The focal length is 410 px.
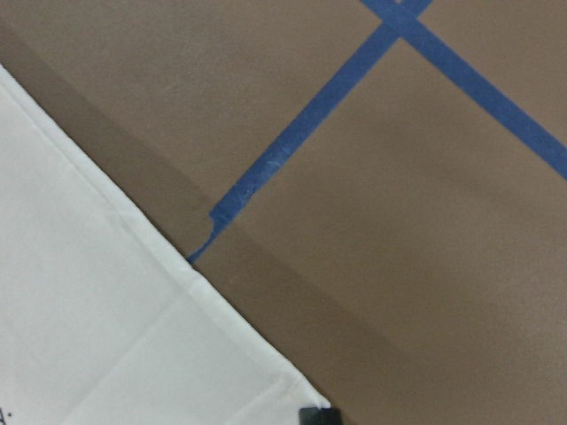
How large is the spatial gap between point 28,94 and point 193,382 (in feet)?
0.505

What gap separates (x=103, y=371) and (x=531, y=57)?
0.231m

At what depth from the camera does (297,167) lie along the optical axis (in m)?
0.180

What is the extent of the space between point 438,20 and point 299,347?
0.154 meters

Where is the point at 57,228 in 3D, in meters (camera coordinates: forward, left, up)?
(0.187, 0.104, -0.008)

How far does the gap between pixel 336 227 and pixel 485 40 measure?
0.103 m

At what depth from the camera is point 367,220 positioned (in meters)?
0.177

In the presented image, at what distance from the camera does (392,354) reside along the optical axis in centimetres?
17.4

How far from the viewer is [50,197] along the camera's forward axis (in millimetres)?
188

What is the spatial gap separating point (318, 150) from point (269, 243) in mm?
47

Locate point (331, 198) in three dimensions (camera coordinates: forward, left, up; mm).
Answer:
(179, -21, 5)

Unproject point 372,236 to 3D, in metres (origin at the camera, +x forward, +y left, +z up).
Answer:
(0.177, -0.038, -0.011)

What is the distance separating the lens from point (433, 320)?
0.568 feet

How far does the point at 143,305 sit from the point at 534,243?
170 millimetres

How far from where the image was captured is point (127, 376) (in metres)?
0.182

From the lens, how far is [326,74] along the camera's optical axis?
7.12 inches

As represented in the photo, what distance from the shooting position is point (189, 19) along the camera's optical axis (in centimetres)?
18.7

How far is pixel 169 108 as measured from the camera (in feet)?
0.611
